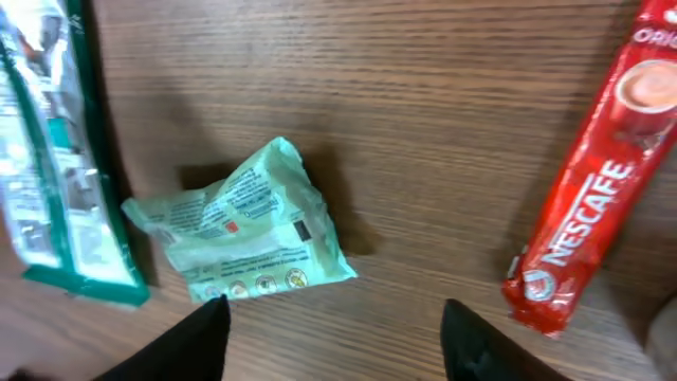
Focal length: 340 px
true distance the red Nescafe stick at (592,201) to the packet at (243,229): 15.2 cm
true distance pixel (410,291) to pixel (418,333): 2.7 cm
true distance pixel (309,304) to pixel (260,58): 14.5 cm
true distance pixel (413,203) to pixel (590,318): 9.4 cm
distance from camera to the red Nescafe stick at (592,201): 12.8 cm
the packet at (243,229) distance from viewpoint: 17.6 cm
